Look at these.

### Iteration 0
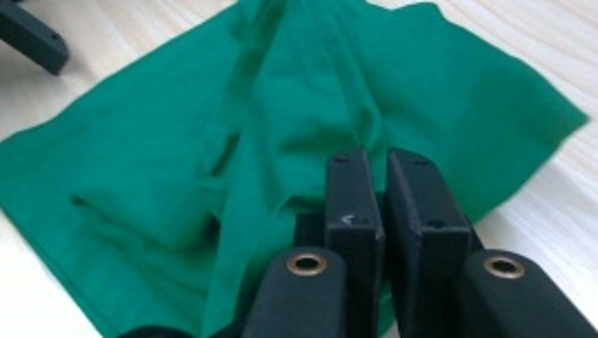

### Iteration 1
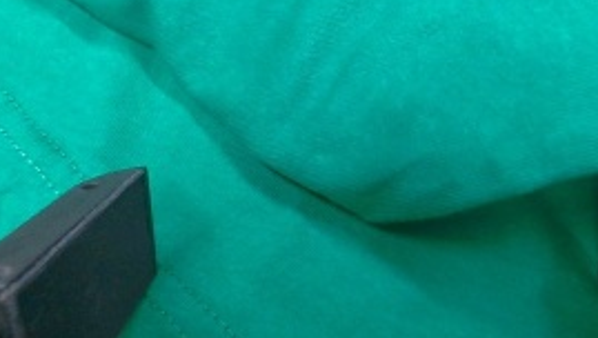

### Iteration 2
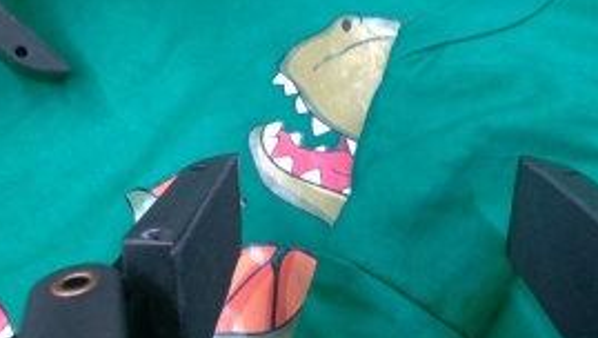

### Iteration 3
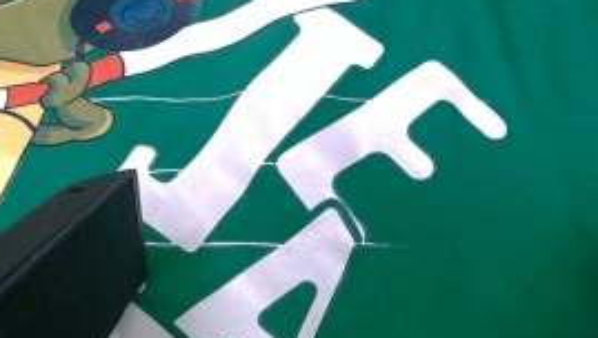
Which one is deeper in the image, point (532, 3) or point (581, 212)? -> Point (532, 3).
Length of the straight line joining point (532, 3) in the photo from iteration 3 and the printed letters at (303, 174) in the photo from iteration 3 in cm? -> ~7.6 cm.
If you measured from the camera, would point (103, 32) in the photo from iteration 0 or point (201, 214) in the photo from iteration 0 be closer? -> Point (201, 214) in the photo from iteration 0.
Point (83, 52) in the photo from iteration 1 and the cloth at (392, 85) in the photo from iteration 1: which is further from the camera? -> Point (83, 52) in the photo from iteration 1.
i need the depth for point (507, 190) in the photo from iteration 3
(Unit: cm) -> ~10.0 cm.
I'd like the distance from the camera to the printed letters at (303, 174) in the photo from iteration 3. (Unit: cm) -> ~10.4 cm.
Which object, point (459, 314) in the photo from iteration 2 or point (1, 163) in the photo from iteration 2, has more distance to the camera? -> Point (1, 163) in the photo from iteration 2.
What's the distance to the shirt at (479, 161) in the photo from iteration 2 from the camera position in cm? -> ~11.9 cm.
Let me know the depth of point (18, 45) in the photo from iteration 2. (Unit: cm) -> ~13.0 cm.
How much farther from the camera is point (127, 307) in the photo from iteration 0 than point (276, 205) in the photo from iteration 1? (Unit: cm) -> 8.7 cm.
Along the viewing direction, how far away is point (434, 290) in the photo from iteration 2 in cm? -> ~10.6 cm.
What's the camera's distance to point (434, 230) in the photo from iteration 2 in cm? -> ~11.3 cm.
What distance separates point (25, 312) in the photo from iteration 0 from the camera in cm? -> ~18.5 cm.
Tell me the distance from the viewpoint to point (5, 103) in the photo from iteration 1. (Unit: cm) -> ~10.8 cm.
